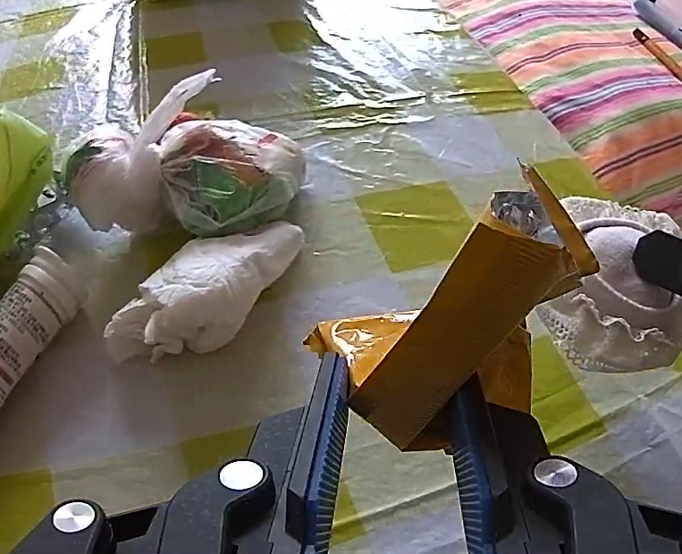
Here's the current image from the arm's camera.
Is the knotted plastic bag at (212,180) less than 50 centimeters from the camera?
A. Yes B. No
A

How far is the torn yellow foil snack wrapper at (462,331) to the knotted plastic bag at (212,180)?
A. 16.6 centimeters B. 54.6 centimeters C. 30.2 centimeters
A

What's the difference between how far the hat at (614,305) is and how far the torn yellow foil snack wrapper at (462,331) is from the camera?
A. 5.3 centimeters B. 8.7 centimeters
B

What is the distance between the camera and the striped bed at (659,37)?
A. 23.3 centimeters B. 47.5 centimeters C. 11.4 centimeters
B

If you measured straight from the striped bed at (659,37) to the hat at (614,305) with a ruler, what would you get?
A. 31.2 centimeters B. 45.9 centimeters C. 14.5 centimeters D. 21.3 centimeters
B

